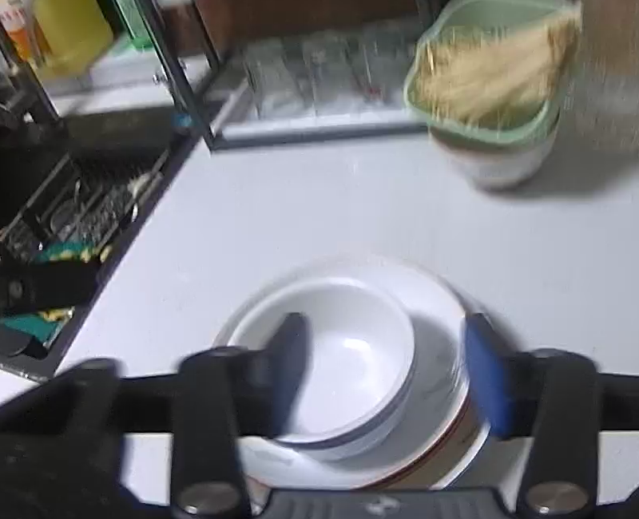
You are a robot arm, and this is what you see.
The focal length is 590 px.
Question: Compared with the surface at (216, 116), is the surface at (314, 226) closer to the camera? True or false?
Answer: true

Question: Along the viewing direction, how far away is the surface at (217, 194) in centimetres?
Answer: about 63.2 cm

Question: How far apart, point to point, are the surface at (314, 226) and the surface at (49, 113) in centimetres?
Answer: about 57.1 cm

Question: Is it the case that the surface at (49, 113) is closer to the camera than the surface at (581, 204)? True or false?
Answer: false

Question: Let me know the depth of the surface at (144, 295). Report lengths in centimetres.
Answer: about 55.2 cm

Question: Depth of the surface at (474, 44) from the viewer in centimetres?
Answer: about 45.9 cm

